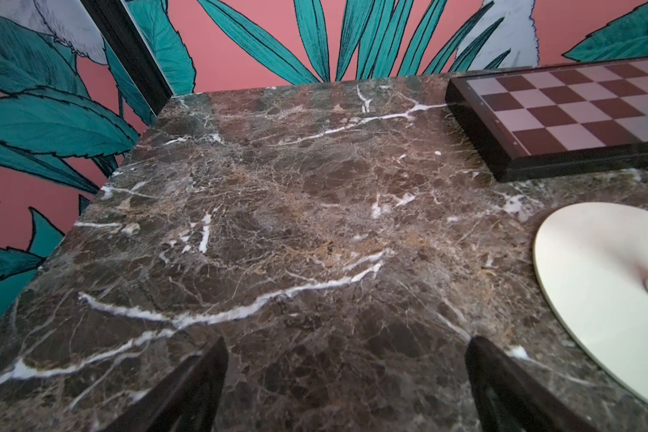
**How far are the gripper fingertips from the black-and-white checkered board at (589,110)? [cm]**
30.8 cm

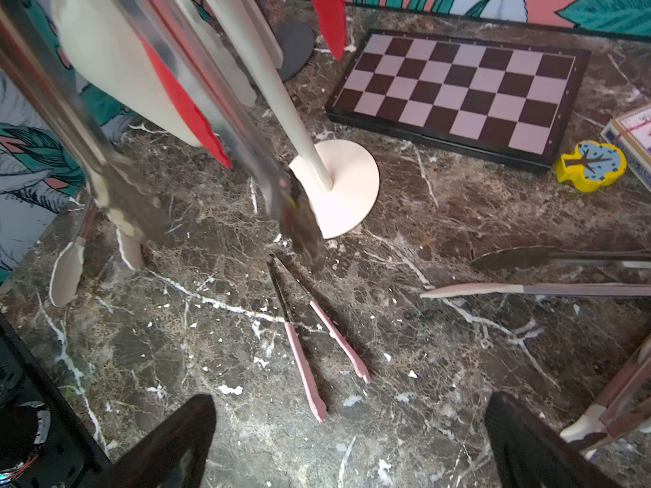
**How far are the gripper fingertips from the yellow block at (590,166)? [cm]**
34.0 cm

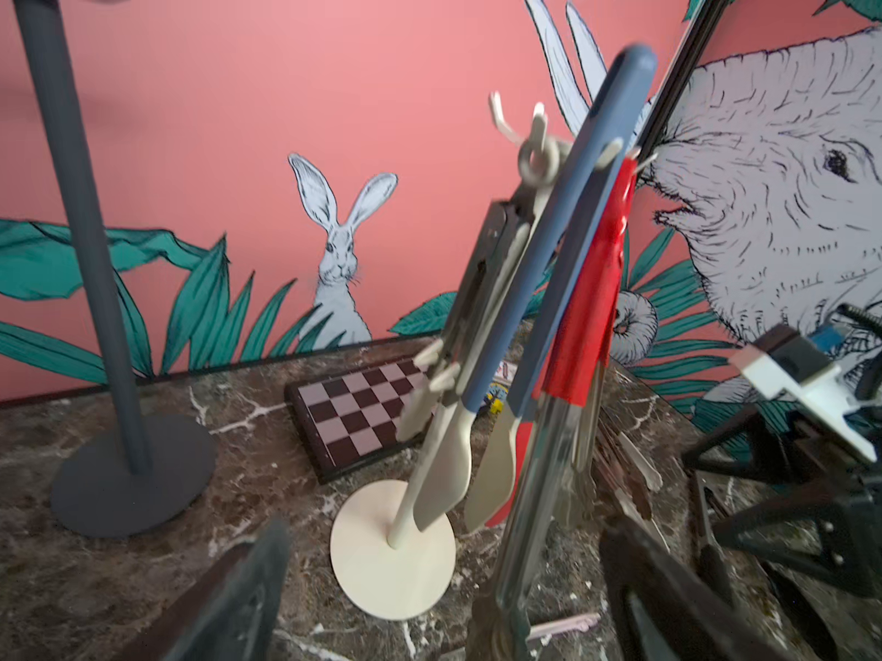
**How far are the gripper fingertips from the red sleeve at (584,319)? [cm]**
13.3 cm

